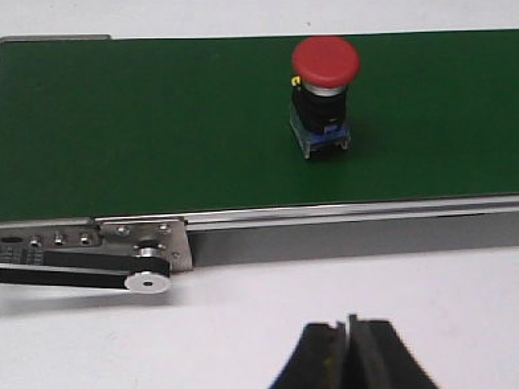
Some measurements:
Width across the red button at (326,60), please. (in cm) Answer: 3.7 centimeters
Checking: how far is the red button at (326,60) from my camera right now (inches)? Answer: 14.2 inches
